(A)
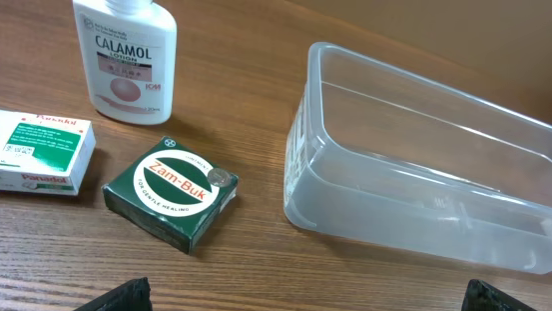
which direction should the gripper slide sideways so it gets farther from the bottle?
Right.
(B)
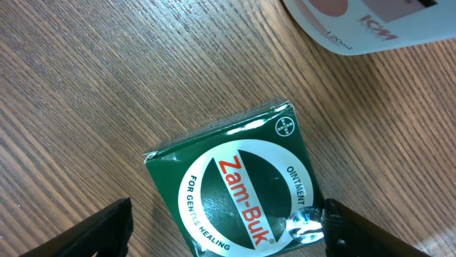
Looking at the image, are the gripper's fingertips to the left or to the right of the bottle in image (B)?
Left.
